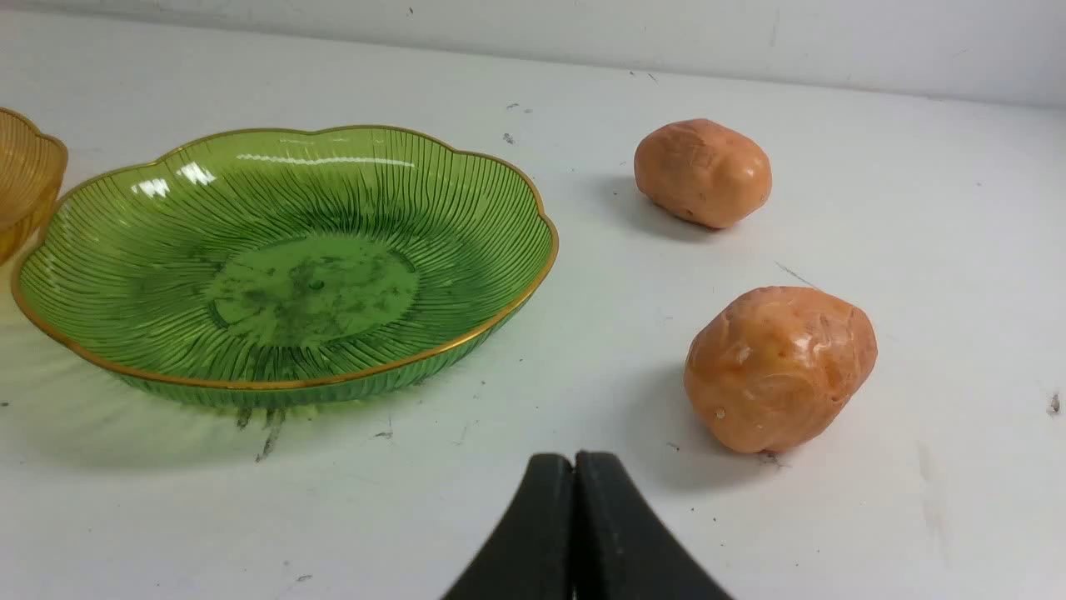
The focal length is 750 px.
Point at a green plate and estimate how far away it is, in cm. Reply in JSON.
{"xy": [279, 269], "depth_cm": 41.6}
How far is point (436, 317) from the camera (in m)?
0.39
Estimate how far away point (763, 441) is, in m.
0.30
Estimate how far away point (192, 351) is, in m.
0.36
